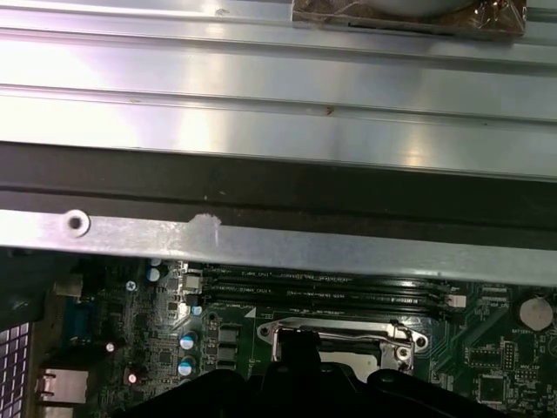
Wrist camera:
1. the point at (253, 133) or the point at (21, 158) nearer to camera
The point at (21, 158) is closer to the camera.
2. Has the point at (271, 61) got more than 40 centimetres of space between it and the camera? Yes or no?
no
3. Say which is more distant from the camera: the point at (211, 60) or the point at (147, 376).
The point at (211, 60) is further.
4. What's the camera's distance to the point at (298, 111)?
24.7 centimetres or so.
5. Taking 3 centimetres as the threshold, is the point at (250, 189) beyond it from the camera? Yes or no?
yes
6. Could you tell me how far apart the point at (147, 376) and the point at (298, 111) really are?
Around 20.1 centimetres, point to point.
